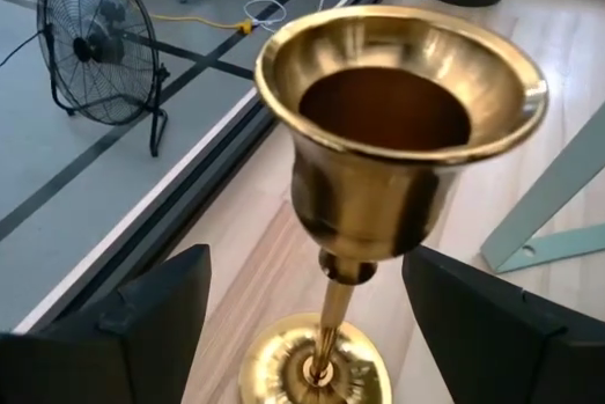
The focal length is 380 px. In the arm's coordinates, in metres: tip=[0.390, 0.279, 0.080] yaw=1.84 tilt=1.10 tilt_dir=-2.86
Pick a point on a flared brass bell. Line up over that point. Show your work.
Flared brass bell: at (405, 93)
Spot straight below the gripper: (306, 351)
Gap right in the picture ≈ 0.012 m
Gap up in the picture ≈ -0.010 m (measured parallel to the ground, though from here the point appears above the landing spot)
Picture right, in the arm's axes = (cos(yaw), sin(yaw)) = (cos(1.84), sin(1.84)) = (-0.266, 0.964)
Picture up, in the arm's axes = (-sin(yaw), cos(yaw)) = (-0.964, -0.266)
Move = gap right × picture right + gap up × picture up = 0.012 × (-0.266, 0.964) + (-0.010) × (-0.964, -0.266) = (0.006, 0.014) m
Goal = tip + move = (0.390, 0.279) + (0.006, 0.014) = (0.396, 0.293) m
Distance to move = √(0.006² + 0.014²) = 0.015 m
Lined up before the move (within 0.02 m)? 0.015 < 0.02, so yes
